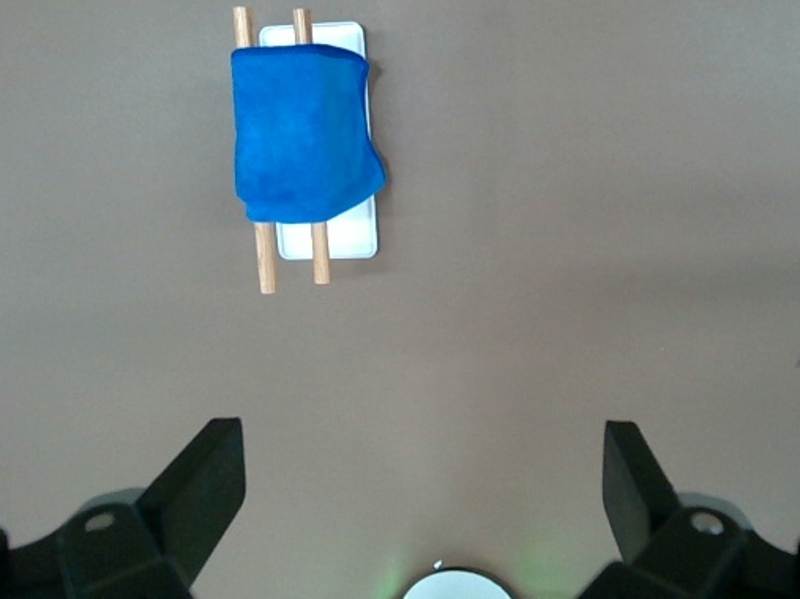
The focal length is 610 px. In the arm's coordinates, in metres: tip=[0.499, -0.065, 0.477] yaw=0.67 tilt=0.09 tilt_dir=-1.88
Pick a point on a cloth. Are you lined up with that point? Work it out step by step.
Cloth: pixel (308, 166)
Going straight down, the gripper lands at: (486, 223)
Error right in the picture ≈ -0.147 m
Error up in the picture ≈ 0.067 m
Picture right, in the arm's axes = (cos(yaw), sin(yaw)) = (cos(0.67), sin(0.67)) = (0.784, 0.621)
Picture up, in the arm's axes = (-sin(yaw), cos(yaw)) = (-0.621, 0.784)
Move = error right × picture right + error up × picture up = -0.147 × (0.784, 0.621) + 0.067 × (-0.621, 0.784) = (-0.157, -0.039) m
Target = tip + move = (0.499, -0.065) + (-0.157, -0.039) = (0.342, -0.104) m
Length of the move = √((-0.157)² + (-0.039)²) = 0.162 m
Lined up (within 0.02 m)? 0.162 ≥ 0.02, so no
